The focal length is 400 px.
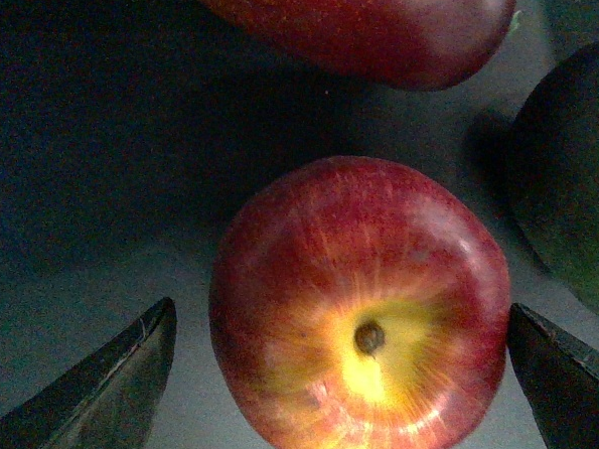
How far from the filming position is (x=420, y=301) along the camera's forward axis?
0.273 ft

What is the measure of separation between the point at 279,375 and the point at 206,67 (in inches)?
4.43

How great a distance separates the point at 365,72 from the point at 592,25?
13.7cm

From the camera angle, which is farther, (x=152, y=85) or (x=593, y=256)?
(x=152, y=85)

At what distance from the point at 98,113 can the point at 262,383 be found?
11.0 cm

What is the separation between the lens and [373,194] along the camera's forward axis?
0.267 feet

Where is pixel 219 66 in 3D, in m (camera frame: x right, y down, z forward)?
(-0.029, -0.057, 0.146)

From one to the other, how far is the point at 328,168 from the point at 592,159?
0.080 m

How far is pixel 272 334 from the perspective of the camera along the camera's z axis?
0.260 ft

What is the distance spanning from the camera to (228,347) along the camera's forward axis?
3.35 inches

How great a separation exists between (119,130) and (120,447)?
0.102 m

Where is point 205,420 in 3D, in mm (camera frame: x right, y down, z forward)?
(-33, 69, 140)

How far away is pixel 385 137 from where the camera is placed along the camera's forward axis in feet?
0.509

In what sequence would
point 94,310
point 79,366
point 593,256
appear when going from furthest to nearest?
1. point 94,310
2. point 593,256
3. point 79,366

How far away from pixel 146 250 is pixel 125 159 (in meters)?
0.032

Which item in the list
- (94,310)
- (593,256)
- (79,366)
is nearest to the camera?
(79,366)

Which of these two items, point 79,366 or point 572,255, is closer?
point 79,366

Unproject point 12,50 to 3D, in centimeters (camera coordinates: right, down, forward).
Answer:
(-9.6, -5.8, 13.6)

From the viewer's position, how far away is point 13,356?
0.133 meters

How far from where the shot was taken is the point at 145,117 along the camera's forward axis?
5.57 inches

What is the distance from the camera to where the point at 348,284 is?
0.079 meters

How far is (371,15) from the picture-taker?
8.9 centimetres

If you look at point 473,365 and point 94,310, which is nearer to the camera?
point 473,365
